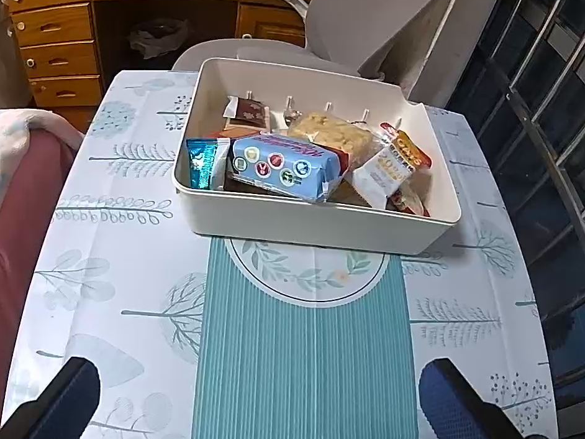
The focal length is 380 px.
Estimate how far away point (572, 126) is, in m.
0.477
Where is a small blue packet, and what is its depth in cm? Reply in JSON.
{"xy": [204, 165], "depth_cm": 38.8}
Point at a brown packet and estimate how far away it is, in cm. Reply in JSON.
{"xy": [248, 112], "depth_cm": 49.3}
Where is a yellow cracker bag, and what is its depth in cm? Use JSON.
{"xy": [335, 130], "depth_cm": 42.0}
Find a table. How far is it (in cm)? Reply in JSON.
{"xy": [108, 280], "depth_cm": 39.8}
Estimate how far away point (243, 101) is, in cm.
50.7
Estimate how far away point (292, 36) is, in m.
1.126
